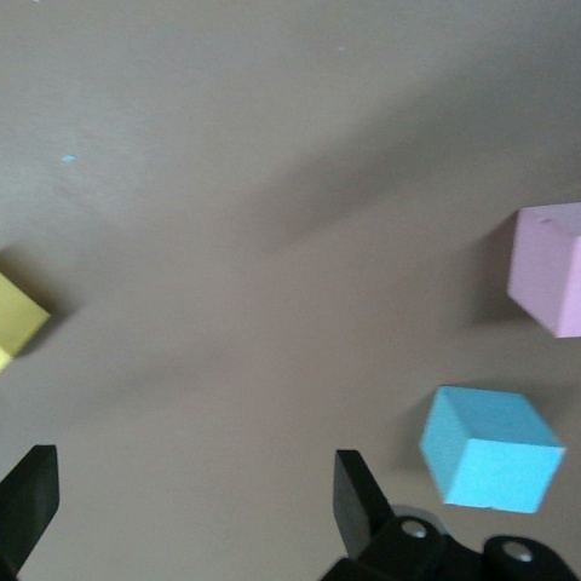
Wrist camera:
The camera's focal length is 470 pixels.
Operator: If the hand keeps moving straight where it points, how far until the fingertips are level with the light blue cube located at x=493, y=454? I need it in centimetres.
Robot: 13.5 cm
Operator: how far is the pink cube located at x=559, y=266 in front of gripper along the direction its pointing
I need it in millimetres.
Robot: 99 mm
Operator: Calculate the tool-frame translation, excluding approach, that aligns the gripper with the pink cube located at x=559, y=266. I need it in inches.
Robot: right by 7.6 in; up by 2.7 in
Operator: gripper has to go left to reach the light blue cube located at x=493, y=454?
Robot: nope
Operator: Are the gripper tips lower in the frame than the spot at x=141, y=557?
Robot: nope
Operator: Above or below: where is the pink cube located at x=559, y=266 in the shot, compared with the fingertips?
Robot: above
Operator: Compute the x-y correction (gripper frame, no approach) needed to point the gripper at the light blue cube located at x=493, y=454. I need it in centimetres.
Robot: right by 18.4 cm; down by 5.3 cm
